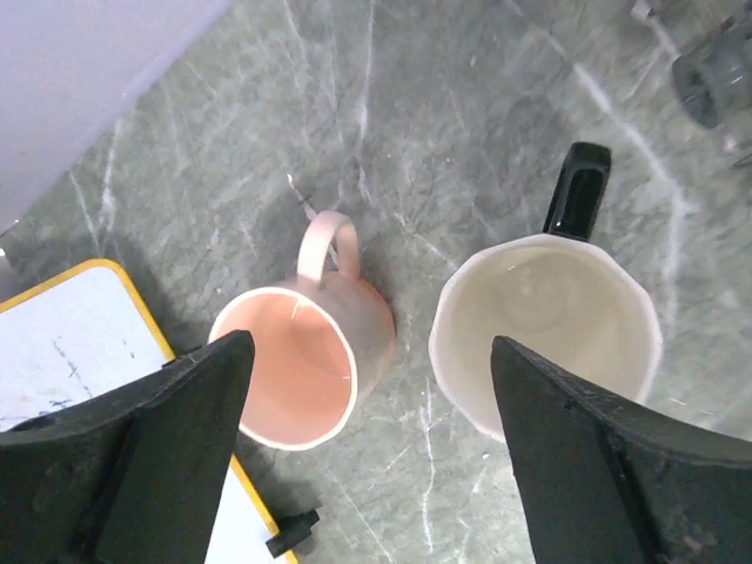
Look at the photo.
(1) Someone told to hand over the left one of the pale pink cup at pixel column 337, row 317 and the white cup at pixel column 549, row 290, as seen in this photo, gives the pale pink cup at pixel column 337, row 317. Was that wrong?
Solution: No.
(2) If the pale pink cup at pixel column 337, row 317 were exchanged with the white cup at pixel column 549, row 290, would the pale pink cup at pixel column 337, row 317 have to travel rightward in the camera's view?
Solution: Yes.
